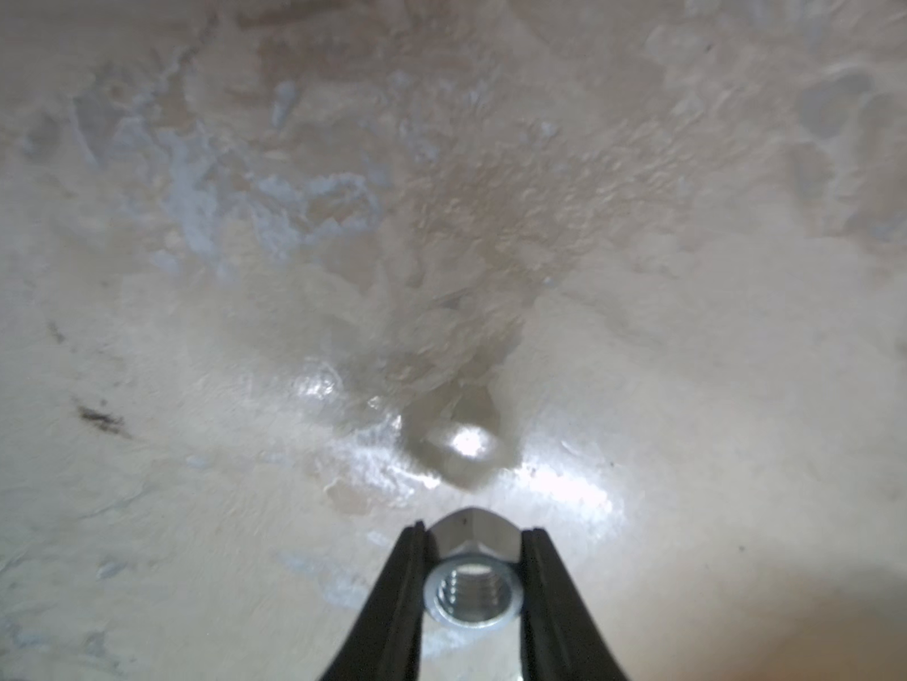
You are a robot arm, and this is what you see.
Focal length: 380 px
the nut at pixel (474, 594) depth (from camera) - 3 in
